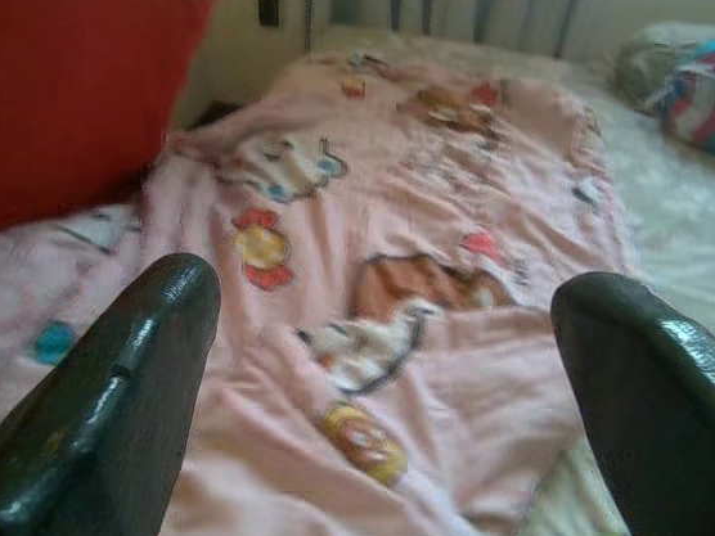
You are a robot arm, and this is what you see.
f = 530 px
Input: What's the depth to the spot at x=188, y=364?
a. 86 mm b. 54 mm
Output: a. 86 mm
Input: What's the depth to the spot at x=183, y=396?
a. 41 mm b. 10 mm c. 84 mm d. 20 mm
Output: c. 84 mm
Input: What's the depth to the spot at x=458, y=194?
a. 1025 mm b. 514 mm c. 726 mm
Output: c. 726 mm
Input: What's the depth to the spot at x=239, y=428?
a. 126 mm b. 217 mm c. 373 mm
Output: c. 373 mm
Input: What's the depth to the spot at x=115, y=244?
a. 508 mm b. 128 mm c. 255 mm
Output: a. 508 mm
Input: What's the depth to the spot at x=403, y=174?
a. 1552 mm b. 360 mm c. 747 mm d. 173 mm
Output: c. 747 mm
